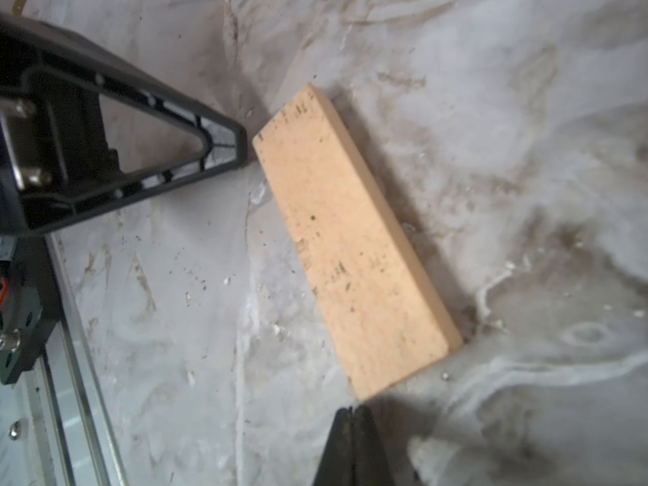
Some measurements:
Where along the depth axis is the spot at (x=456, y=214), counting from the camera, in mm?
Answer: 89 mm
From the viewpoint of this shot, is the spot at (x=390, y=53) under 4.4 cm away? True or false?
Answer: false
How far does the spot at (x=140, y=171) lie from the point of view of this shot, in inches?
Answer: 5.1 in
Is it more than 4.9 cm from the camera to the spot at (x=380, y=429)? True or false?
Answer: true
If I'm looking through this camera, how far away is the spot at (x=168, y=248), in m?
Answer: 0.167 m
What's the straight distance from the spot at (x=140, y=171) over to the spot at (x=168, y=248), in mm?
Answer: 46 mm
